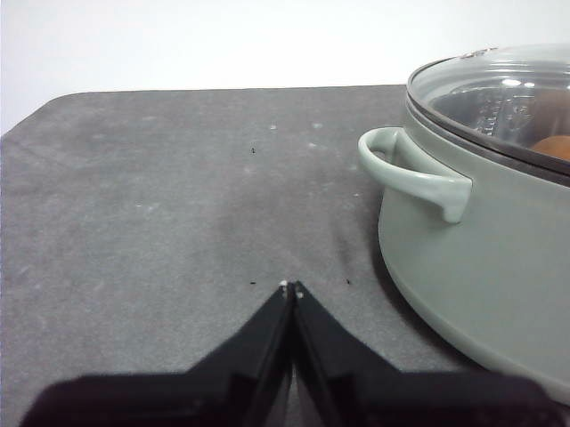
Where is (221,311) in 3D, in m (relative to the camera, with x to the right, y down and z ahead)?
(-0.051, 0.071, 0.294)

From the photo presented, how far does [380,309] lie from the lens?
0.968ft

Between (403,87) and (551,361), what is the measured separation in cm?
62.3

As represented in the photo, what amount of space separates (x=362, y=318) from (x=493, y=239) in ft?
0.39

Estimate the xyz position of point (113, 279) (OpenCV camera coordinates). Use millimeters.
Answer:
(-142, 52, 323)

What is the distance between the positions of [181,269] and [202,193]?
0.13m

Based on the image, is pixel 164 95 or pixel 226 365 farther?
pixel 164 95

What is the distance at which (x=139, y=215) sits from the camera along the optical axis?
40.2 centimetres

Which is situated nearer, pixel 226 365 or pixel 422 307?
pixel 226 365

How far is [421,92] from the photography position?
0.28m

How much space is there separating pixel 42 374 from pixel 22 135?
0.46 m

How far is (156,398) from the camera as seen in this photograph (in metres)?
0.05

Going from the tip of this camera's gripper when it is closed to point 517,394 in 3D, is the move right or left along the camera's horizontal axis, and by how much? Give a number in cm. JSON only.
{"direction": "right", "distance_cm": 2.8}

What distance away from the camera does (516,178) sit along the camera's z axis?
178 mm

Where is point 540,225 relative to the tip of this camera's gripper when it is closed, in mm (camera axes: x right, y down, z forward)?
(107, -25, 54)

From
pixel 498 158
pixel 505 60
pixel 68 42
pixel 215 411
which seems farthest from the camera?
pixel 68 42

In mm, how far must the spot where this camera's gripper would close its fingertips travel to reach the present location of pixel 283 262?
217

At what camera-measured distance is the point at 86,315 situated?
29.2 centimetres

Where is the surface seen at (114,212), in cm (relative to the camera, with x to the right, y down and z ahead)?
(-17.8, -0.2, 40.7)

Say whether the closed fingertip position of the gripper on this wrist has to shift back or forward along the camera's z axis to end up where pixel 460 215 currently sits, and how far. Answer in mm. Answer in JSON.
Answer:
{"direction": "forward", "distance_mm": 82}

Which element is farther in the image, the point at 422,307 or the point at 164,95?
the point at 164,95

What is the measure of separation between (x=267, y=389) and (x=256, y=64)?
0.74 metres

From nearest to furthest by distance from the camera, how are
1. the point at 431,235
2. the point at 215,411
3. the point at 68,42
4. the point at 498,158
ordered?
1. the point at 215,411
2. the point at 498,158
3. the point at 431,235
4. the point at 68,42

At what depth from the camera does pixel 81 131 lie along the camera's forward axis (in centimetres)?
59.2

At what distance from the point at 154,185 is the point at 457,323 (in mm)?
345

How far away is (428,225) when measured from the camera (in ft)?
0.75

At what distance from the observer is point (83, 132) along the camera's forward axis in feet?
1.92
